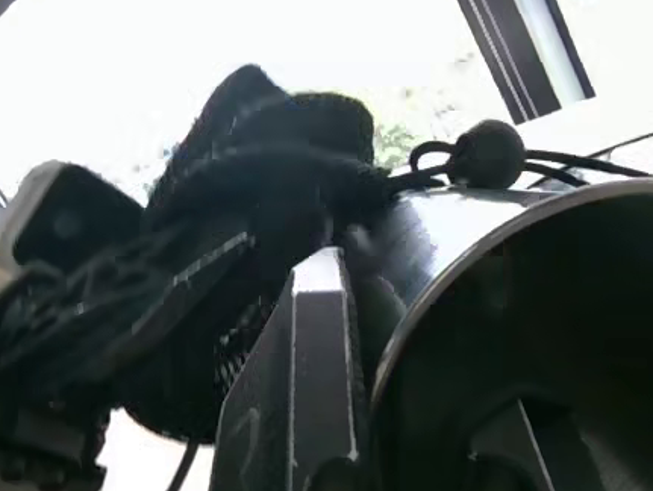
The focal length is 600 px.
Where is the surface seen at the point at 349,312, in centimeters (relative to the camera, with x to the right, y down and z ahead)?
(0.3, 0.8, 7.2)

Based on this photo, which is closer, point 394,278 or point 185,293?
point 394,278

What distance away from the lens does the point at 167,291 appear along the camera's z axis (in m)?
0.123

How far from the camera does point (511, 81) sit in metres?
0.764

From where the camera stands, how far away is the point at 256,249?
121 millimetres

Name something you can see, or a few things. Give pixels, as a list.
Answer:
- metal cup [582, 370]

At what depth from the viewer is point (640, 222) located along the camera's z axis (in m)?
0.083

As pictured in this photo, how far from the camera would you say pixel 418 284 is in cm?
6.9

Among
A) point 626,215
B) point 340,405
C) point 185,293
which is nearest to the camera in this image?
point 340,405

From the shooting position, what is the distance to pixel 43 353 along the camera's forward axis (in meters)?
0.131

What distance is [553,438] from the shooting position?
6.6cm

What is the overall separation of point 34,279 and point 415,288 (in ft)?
0.354

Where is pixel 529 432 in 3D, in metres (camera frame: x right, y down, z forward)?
(0.021, 0.020, 0.064)

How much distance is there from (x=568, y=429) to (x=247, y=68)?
0.112 metres

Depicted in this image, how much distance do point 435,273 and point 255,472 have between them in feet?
0.092

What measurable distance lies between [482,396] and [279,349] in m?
0.027

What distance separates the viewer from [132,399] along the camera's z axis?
0.438 ft
